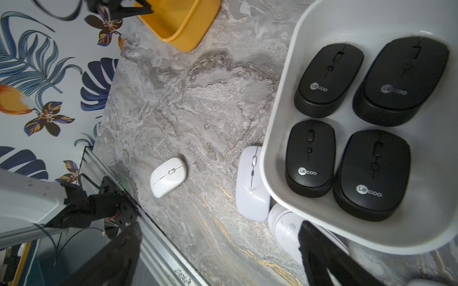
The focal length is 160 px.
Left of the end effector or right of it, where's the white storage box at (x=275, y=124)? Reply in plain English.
With the gripper as reference, the white storage box at (x=275, y=124) sits to the right.
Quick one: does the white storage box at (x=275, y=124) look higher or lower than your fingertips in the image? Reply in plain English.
In the image, the white storage box at (x=275, y=124) appears higher than the fingertips.
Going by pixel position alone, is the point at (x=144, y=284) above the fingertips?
No.
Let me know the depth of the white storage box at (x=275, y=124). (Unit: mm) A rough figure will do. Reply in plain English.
The z-distance from the camera to the white storage box at (x=275, y=124) is 206 mm.
